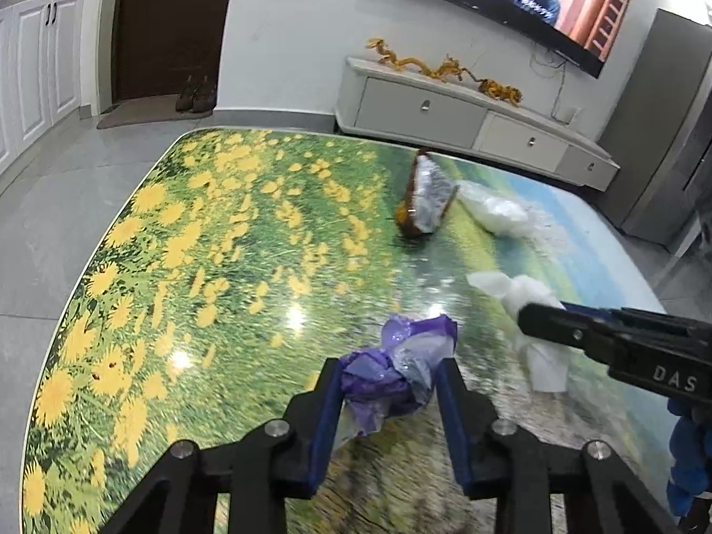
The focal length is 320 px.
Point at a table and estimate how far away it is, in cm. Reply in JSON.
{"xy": [194, 252], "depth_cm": 18.3}
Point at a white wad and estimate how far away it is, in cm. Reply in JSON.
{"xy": [548, 367], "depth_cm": 17.4}
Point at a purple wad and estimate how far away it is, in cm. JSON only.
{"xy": [396, 374], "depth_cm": 11.2}
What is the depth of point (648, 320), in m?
0.151
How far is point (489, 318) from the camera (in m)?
0.213
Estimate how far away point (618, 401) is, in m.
0.188
